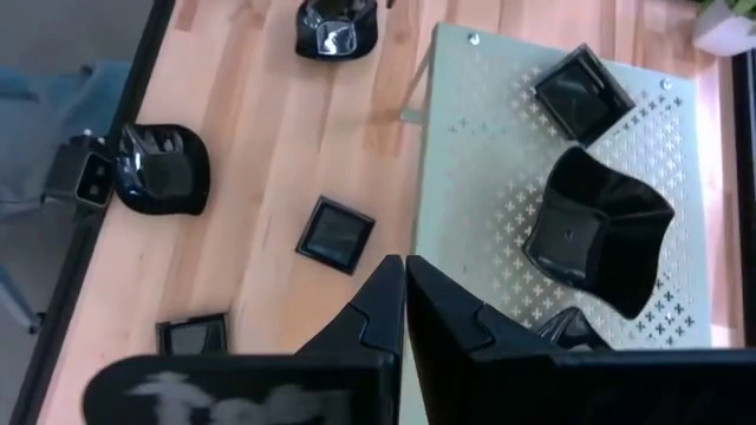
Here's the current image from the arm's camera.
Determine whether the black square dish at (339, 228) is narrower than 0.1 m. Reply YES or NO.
YES
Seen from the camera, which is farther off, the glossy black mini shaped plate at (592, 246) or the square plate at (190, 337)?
square plate
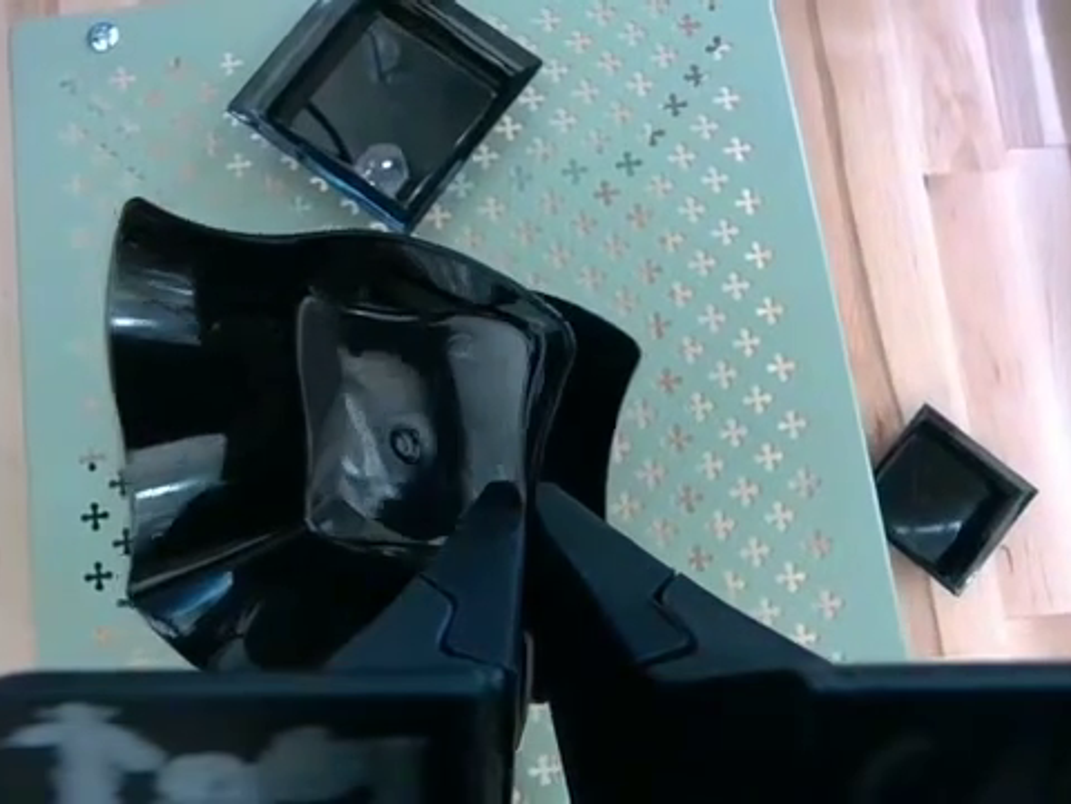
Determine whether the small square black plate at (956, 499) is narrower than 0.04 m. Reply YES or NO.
NO
